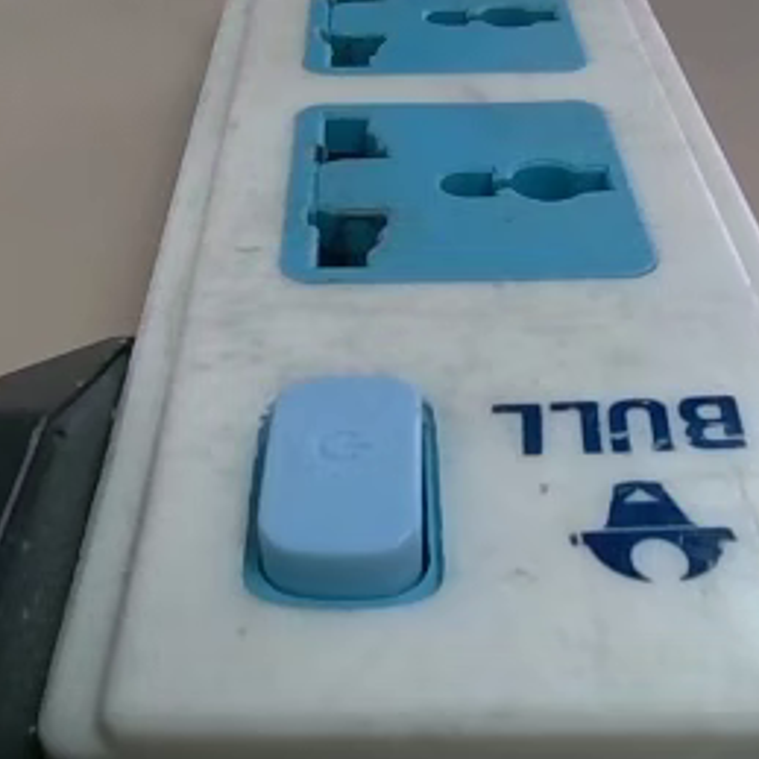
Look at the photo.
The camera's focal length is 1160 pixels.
- Roughly where is the switch relative to the camera, in m? Use x right, y up, z backward for the axes and give x, y, z.
= -0.001, -0.014, -0.071
- Where would the power strip be in the camera's coordinate system (x right, y up, z backward)? Give x, y, z in m.
= 0.009, -0.020, -0.069
